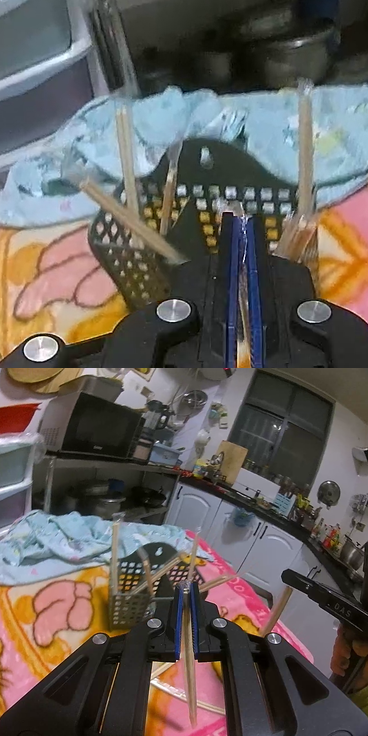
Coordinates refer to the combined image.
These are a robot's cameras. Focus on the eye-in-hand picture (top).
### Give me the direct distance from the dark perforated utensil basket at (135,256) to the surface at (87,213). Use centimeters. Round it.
Somewhere around 24 centimeters.

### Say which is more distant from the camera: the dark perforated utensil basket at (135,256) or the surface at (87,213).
The surface at (87,213) lies farther out.

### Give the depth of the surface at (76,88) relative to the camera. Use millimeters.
877 millimeters or so.

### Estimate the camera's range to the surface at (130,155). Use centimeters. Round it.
Roughly 38 centimeters.

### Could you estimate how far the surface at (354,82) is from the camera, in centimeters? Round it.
Somewhere near 104 centimeters.

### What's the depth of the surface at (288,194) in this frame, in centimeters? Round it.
Roughly 33 centimeters.

